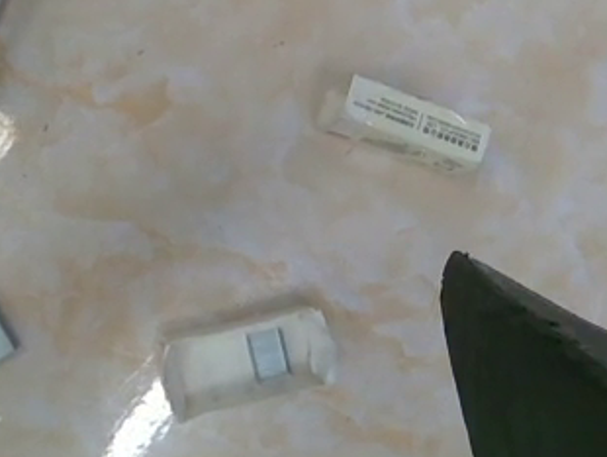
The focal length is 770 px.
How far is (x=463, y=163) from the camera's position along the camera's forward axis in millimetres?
278

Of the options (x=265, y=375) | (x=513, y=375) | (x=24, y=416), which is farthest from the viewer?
(x=265, y=375)

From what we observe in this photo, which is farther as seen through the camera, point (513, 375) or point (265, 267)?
point (265, 267)

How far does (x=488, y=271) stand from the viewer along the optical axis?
13.9 cm

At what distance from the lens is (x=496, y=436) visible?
127 mm

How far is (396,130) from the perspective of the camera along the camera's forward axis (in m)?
0.268

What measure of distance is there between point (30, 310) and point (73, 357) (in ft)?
0.075

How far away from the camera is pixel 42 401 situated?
0.269 m

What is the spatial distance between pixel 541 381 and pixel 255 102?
0.638 feet

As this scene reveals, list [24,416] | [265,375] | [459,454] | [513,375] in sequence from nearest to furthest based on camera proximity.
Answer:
[513,375], [24,416], [265,375], [459,454]

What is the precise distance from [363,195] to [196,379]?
3.67 inches

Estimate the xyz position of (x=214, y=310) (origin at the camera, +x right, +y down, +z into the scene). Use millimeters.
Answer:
(-33, 30, 285)

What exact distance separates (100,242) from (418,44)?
0.144 metres

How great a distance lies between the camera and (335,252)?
0.296 meters

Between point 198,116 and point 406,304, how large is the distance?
0.355 ft

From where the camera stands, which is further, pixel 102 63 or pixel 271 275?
pixel 271 275

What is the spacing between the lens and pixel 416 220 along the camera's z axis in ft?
1.000

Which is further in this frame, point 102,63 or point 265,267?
point 265,267

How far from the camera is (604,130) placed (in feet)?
1.068

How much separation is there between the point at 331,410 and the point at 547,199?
12.1 cm

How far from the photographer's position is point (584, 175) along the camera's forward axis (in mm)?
324

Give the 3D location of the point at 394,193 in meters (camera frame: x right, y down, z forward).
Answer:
(0.035, -0.014, 0.302)

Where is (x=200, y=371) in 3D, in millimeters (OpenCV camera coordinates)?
(-38, 52, 284)
